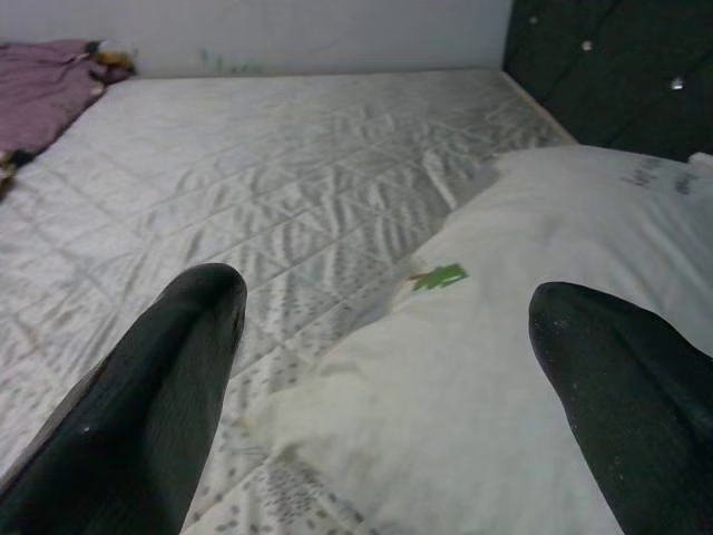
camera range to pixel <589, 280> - 355 millimeters
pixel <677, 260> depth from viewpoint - 382 millimeters
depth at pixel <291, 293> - 600 millimeters
